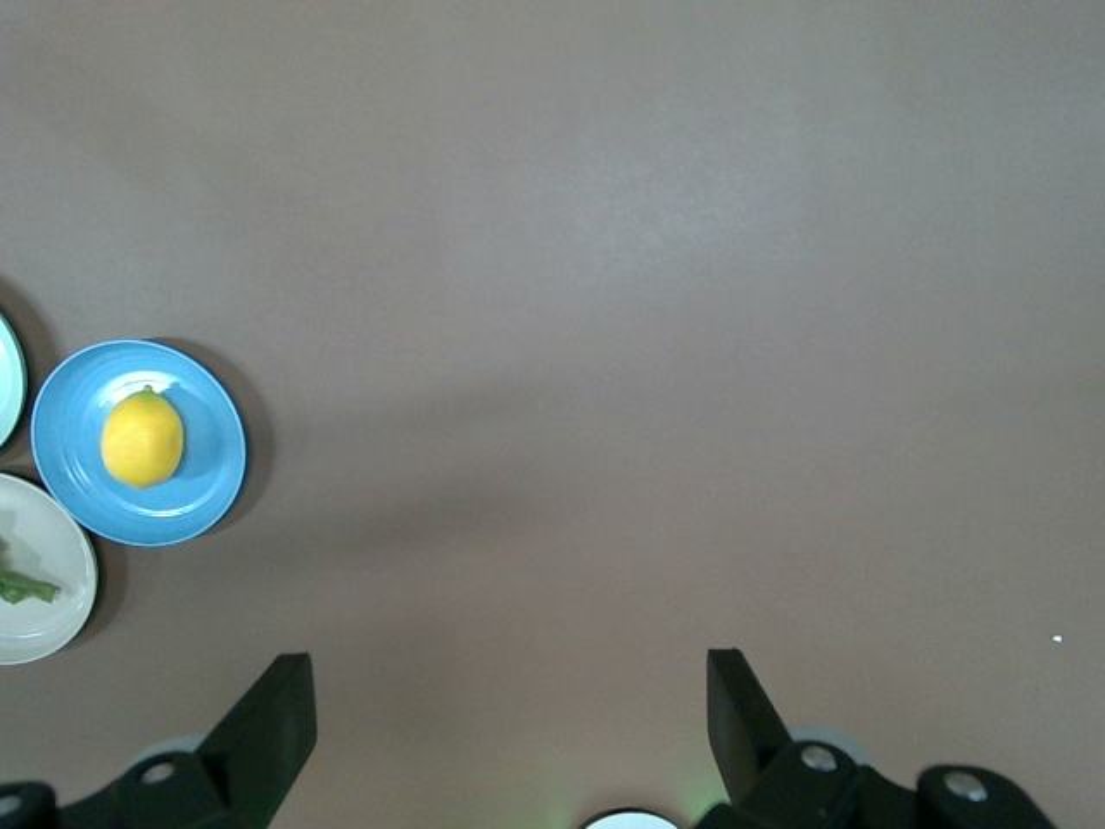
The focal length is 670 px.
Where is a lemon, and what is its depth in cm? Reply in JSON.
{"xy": [142, 439], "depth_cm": 59.5}
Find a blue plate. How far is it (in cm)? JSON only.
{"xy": [208, 501], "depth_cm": 65.4}
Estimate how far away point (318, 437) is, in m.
0.658
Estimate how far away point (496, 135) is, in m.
0.602
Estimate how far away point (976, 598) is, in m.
0.685
